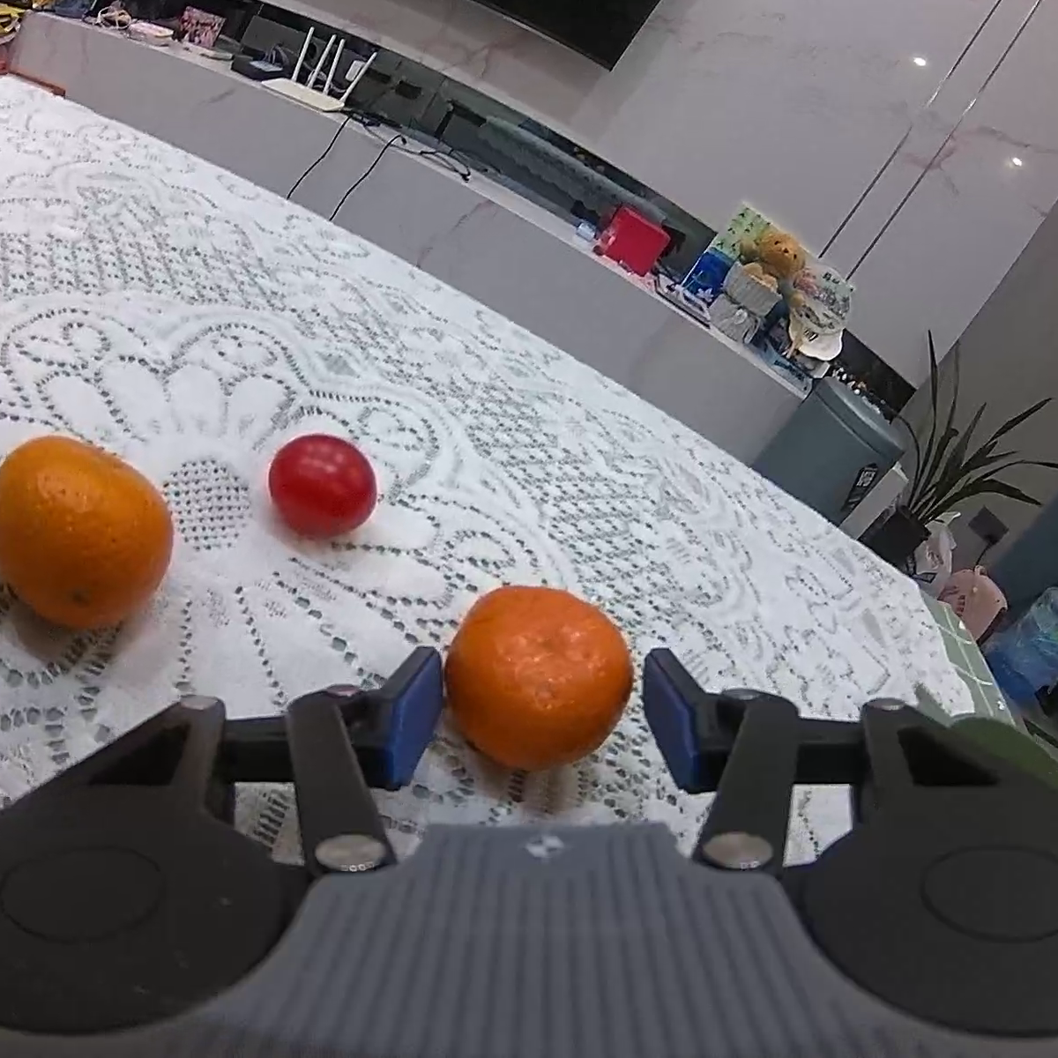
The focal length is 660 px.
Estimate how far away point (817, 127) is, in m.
1.371
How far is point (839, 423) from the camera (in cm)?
129.3
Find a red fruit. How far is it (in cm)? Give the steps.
Location: (324, 486)
Edges: (302, 435), (342, 535)
Size in pixels = sqrt((342 - 302)**2 + (535 - 435)**2) = 108 px
Physical size ~ 3.1 cm
Distance from the camera = focal length * physical size / size in pixels = 660 * 3.1 / 108 = 18.9 cm
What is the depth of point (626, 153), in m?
1.470
